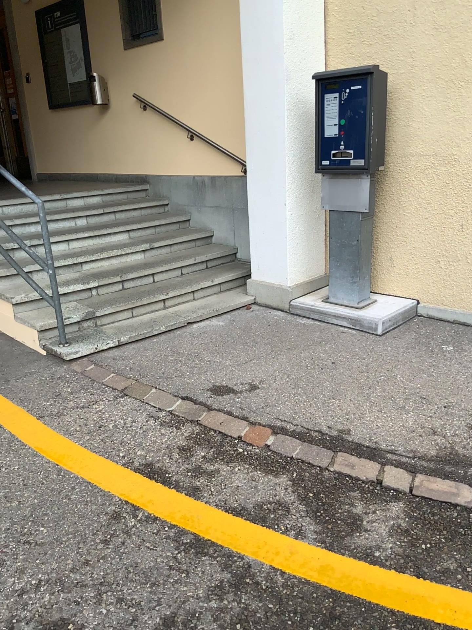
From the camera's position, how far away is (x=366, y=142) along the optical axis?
3.52 meters

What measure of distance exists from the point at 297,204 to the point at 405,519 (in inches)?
108

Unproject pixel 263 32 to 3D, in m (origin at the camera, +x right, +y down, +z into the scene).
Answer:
(0.20, -2.01, 3.80)

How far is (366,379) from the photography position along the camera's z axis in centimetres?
314

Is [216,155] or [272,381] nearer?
[272,381]

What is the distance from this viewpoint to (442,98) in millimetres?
3516

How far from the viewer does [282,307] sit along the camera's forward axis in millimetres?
4270

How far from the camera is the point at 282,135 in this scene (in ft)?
12.8

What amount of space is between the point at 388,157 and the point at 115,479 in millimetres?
2953

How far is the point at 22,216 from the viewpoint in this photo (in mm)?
4992

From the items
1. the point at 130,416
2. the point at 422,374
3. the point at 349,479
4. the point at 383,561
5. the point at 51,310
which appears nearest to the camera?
the point at 383,561

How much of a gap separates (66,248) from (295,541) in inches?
136

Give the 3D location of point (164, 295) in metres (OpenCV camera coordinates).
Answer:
(-0.59, -0.11, 4.35)

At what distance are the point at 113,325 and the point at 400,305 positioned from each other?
2.20 metres

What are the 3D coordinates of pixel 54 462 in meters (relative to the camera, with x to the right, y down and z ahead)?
(-0.87, 0.74, 2.52)

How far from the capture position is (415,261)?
157 inches

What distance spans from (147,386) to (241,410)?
25.9 inches

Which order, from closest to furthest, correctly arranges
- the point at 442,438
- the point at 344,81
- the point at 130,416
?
1. the point at 442,438
2. the point at 130,416
3. the point at 344,81

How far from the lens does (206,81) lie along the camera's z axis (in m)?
4.92

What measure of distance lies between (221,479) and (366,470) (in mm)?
656

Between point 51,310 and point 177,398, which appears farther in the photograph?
point 51,310

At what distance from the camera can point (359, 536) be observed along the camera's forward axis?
2.00m

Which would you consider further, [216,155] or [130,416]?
[216,155]
